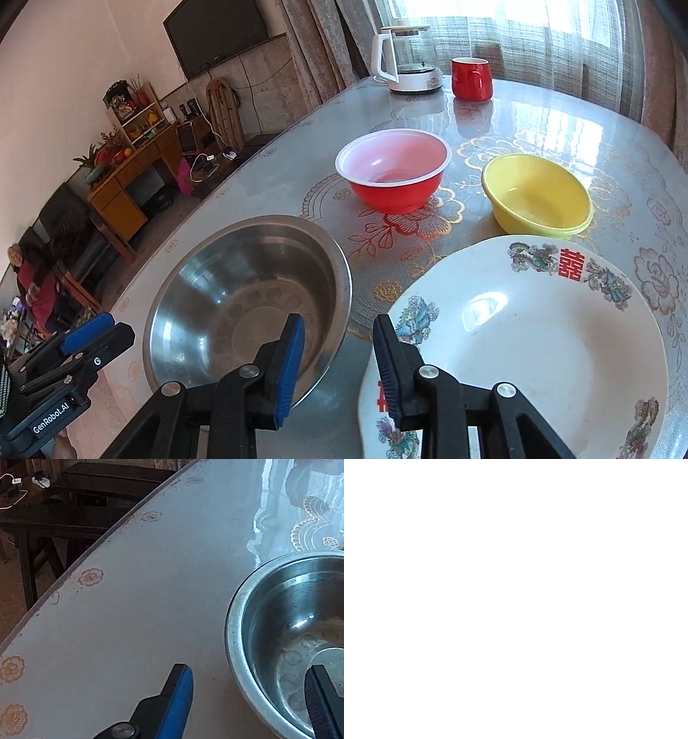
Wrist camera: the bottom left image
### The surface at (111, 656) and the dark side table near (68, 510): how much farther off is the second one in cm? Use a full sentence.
The dark side table near (68, 510) is more remote from the camera than the surface at (111, 656) by 97.0 cm.

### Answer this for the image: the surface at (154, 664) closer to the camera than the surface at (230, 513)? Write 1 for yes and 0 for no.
1

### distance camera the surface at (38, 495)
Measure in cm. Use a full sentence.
The distance from the camera to the surface at (38, 495) is 144.4 cm.

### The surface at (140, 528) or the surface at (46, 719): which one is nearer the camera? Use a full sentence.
Comparing the surface at (140, 528) with the surface at (46, 719), the nearer to the camera is the surface at (46, 719).

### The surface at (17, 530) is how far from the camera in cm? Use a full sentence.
Measured from the camera, the surface at (17, 530) is 116.9 cm away.

